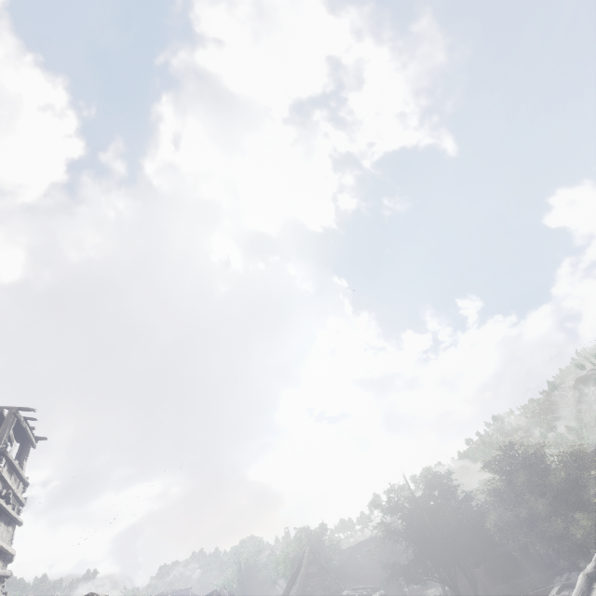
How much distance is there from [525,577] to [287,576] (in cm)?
2316

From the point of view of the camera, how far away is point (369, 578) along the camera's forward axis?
3594cm

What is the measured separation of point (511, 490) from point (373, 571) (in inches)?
873

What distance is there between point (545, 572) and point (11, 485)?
4051 cm

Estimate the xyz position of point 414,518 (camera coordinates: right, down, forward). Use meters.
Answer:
(11.28, 21.26, 28.77)

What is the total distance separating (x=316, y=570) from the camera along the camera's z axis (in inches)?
907

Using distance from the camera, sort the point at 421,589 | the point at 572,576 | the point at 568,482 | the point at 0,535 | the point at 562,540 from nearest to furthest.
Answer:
the point at 0,535 < the point at 572,576 < the point at 562,540 < the point at 568,482 < the point at 421,589

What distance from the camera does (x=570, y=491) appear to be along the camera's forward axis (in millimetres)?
22031

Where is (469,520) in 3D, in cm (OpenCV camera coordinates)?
(1586, 2051, 2752)

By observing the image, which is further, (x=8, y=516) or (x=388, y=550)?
(x=388, y=550)

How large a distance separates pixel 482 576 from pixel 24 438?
30.4m

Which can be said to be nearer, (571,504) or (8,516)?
(8,516)

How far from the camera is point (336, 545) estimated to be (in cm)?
3741

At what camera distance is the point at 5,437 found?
11578 mm

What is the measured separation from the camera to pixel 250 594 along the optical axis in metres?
50.9

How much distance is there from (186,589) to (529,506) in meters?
59.3

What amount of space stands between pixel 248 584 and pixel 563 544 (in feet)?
176

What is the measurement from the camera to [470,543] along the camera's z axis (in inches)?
1044

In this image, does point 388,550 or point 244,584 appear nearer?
point 244,584

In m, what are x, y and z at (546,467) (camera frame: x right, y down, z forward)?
(19.32, 13.16, 23.20)

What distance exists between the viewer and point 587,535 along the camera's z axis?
17953mm

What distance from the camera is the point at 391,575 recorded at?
26.7 m

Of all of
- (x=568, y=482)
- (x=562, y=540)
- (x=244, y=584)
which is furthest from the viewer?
(x=244, y=584)
